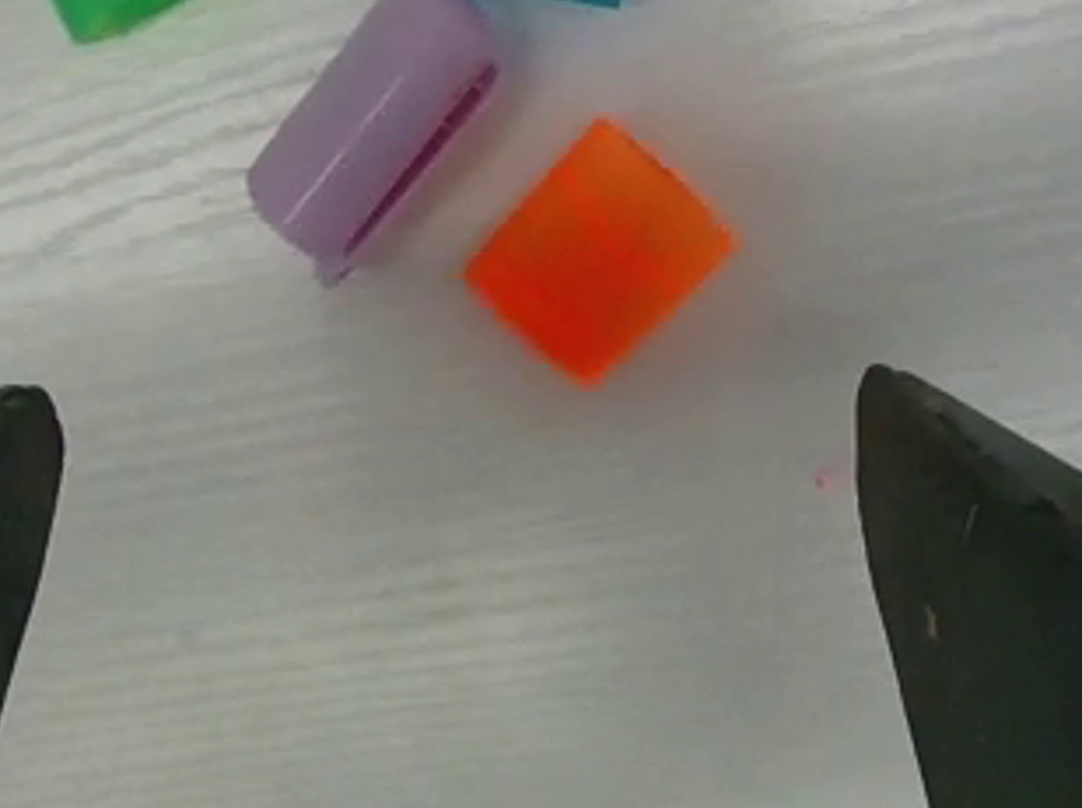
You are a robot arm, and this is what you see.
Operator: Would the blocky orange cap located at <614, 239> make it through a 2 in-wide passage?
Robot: Yep.
